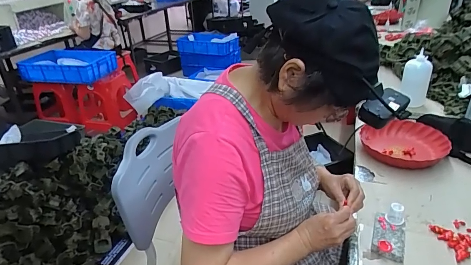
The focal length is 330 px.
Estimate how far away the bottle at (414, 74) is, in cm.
126.1
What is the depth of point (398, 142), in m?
0.98
